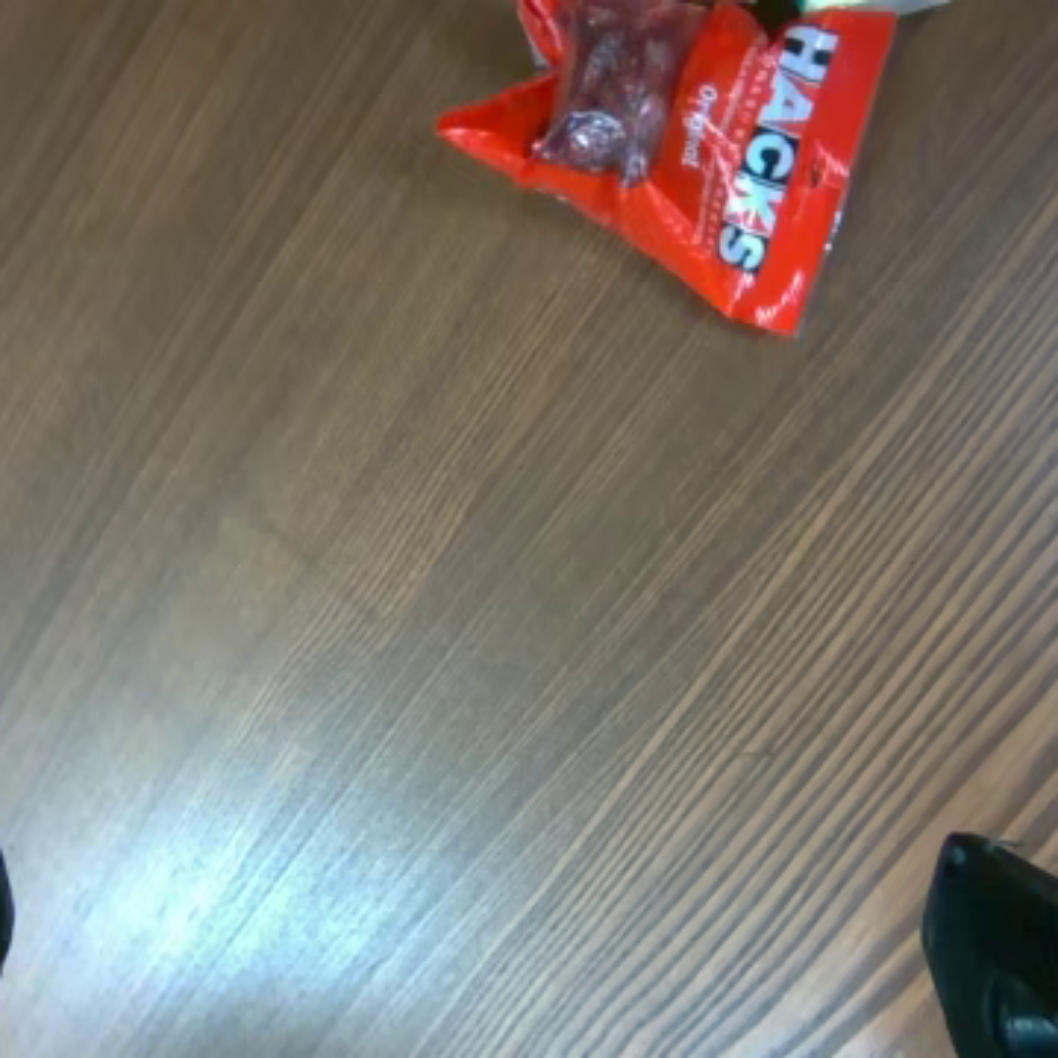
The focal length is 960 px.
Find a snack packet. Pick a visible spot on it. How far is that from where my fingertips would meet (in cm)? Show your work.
Where the fingertips would meet: pixel (465, 877), depth ≈ 9.5 cm
Snack packet: pixel (689, 121), depth ≈ 35.0 cm
Forward = object depth − fingertip depth = 35.0 − 9.5 = 25.5 cm
Right of the fingertips ≈ 8.2 cm
Down from the fingertips ≈ -18.4 cm
Straight-line distance = √(forward² + right² + down²) = √(25.5² + 8.2² + (-18.4)²) = 32.5 cm
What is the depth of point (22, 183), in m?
0.473
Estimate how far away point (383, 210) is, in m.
0.424
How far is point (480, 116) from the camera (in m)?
0.357
